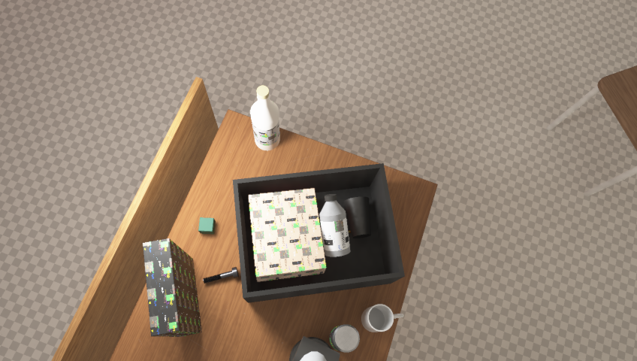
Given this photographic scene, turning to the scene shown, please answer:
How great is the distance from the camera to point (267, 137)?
1359 mm

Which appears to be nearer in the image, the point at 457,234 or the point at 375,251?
the point at 375,251

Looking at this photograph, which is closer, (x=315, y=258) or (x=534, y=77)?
(x=315, y=258)

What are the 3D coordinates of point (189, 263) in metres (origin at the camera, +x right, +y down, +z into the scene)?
(-0.341, 0.219, 1.272)

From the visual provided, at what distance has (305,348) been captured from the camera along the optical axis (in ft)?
3.690

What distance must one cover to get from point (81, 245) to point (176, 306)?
136.8cm

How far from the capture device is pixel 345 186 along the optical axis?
1.404m

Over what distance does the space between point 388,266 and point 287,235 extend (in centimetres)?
30.6

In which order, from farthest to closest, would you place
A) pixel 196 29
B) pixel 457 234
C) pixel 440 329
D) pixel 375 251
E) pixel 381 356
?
1. pixel 196 29
2. pixel 457 234
3. pixel 440 329
4. pixel 375 251
5. pixel 381 356

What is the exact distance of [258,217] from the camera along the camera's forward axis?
1206 mm

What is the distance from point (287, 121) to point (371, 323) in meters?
1.330

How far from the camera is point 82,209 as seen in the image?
7.252ft

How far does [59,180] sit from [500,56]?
2.327 meters

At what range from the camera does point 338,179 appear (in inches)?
52.19

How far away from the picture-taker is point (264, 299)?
1.282 meters

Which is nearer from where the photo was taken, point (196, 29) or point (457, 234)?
point (457, 234)

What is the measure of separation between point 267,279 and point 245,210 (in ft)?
0.880

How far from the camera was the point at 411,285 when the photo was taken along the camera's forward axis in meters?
2.198

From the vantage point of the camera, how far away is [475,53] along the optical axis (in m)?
2.608

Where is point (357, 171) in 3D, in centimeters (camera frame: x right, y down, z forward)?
(10.5, -2.5, 127.9)

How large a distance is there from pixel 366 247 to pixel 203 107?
2.128 feet

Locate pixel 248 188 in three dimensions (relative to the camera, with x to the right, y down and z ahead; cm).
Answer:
(-18.9, 2.1, 129.2)

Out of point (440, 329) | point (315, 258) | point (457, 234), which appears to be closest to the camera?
point (315, 258)
